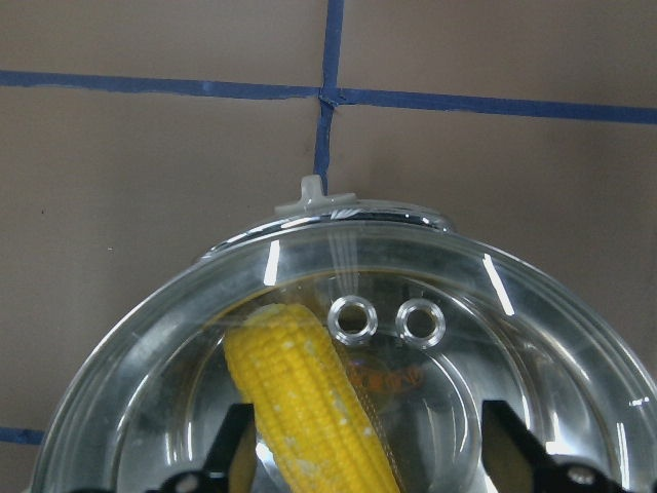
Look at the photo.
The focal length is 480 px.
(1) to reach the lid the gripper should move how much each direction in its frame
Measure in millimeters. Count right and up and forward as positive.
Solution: [48, 6, 93]
